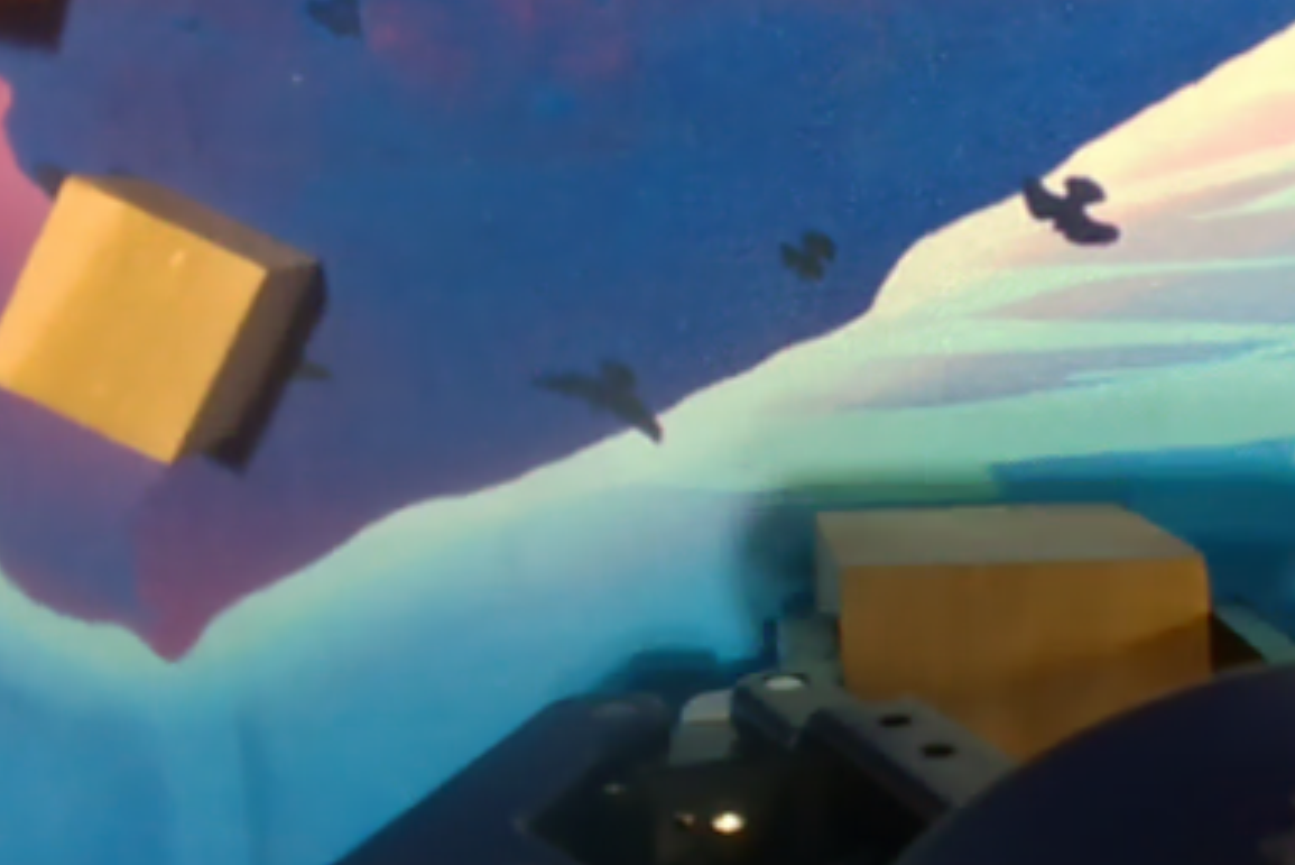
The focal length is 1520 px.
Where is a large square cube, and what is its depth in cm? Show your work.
Pixel: (1024, 614)
Edges: (842, 631), (1209, 631)
Size in the image = 1209 − 842 = 367 px
Real size ≈ 4.2 cm
Depth = focal length × real size / size in the image = 1520 × 4.2 / 367 = 17.4 cm
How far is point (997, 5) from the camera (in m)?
0.239
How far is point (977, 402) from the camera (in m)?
0.244
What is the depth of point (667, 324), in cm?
24.0
